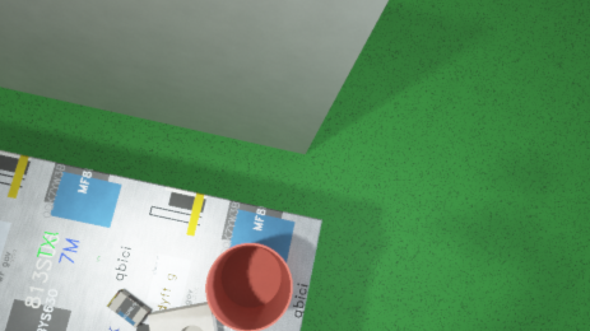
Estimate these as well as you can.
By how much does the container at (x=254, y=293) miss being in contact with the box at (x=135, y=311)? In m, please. 0.110 metres.
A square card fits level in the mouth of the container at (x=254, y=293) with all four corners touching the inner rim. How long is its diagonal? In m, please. 0.101 metres.
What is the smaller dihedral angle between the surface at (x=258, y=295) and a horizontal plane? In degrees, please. 0°.
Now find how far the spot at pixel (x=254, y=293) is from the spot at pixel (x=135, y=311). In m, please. 0.175 metres.
